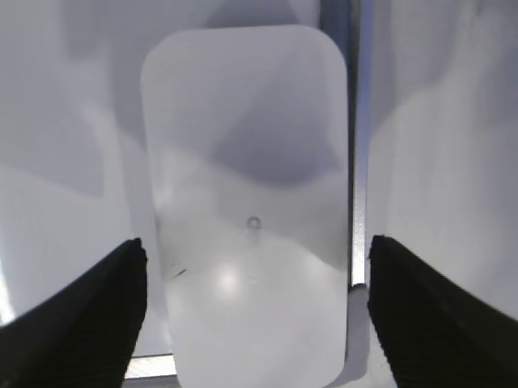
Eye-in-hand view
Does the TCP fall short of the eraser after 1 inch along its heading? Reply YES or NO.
NO
